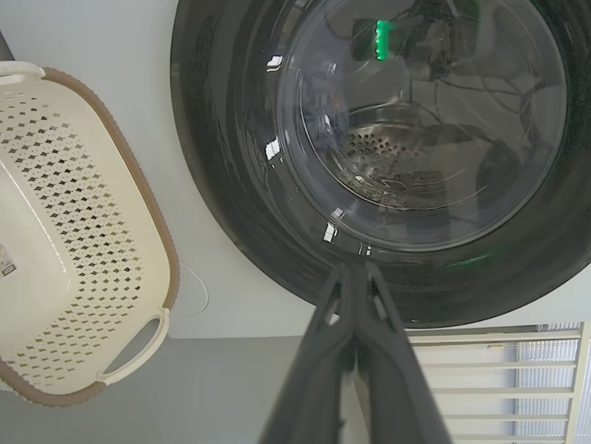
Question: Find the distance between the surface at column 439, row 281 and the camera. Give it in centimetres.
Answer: Its depth is about 39.6 centimetres.

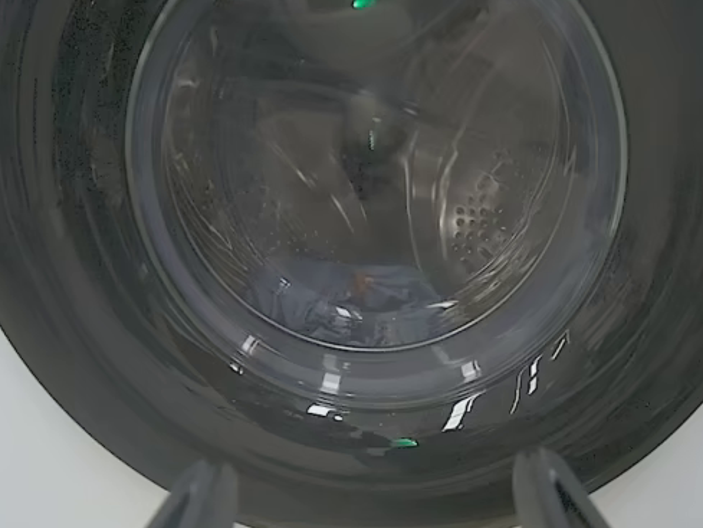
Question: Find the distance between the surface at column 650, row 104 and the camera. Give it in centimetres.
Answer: Its depth is about 37.2 centimetres.

